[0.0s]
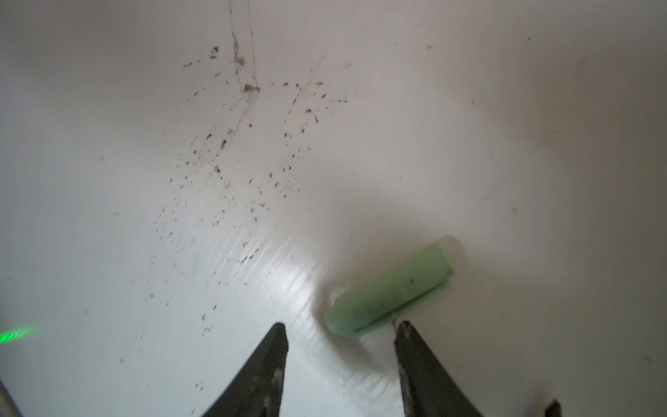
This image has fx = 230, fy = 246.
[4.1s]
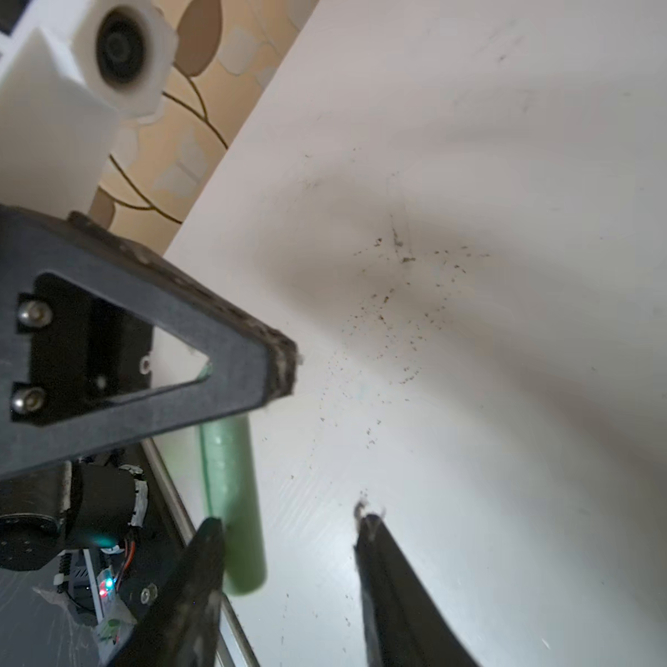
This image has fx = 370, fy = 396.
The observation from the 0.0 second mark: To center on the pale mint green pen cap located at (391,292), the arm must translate right.
